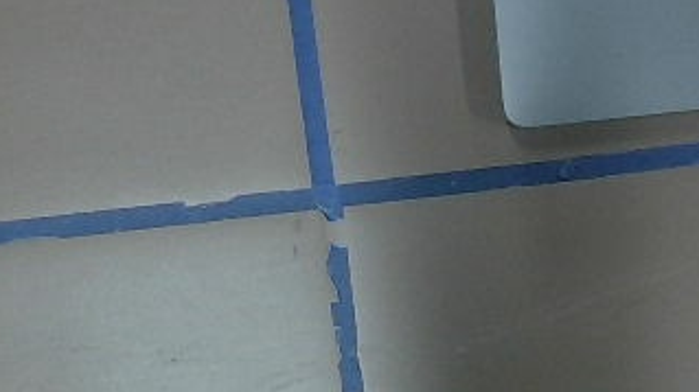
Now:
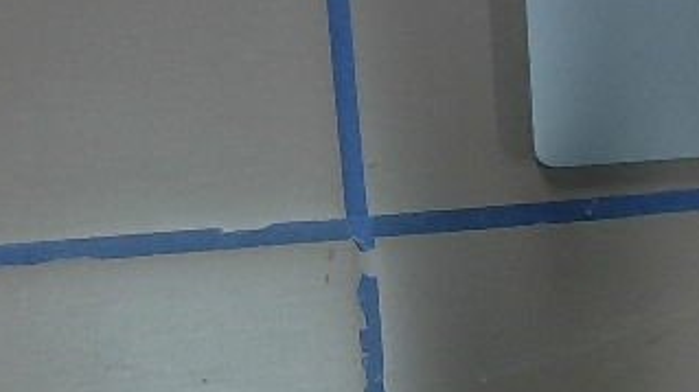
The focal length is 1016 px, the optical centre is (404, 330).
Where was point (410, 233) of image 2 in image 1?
[379, 201]
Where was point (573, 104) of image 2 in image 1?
[543, 60]
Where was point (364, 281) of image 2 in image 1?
[334, 252]
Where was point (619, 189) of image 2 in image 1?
[594, 148]
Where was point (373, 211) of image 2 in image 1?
[340, 179]
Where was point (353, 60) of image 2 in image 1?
[314, 22]
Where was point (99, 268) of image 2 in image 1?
[61, 247]
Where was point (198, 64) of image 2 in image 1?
[153, 32]
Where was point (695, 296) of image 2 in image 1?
[676, 256]
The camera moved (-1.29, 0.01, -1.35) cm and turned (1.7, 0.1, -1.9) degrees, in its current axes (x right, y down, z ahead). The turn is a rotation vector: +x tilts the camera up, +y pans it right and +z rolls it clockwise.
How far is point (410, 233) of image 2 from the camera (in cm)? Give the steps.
Match in image 1: (379, 201)
Lens distortion: small
Corrected for the turn = (379, 201) rotated by (-1.7, -0.1, 1.9) degrees = (381, 231)
Disparity in x = 381 - 410 = -29 px
Pixels from centre = 381 - 404 = -23 px
Depth = (focal length * move right - pixels from centre * move ahead) / disparity = (1016 * (-1.29) - (-23) * (-1.35)) / (-29) = (-1310.64 - 31.05) / (-29) = -1341.69 / (-29) = 46.3 cm
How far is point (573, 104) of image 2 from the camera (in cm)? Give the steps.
Match in image 1: (543, 60)
Lens distortion: small
Corrected for the turn = (543, 60) rotated by (-1.7, -0.1, 1.9) degrees = (548, 97)
Disparity in x = 548 - 573 = -25 px
Pixels from centre = 548 - 404 = 144 px
Depth = (focal length * move right - pixels from centre * move ahead) / disparity = (1016 * (-1.29) - 144 * (-1.35)) / (-25) = (-1310.64 - (-194.4)) / (-25) = -1116.24 / (-25) = 44.6 cm
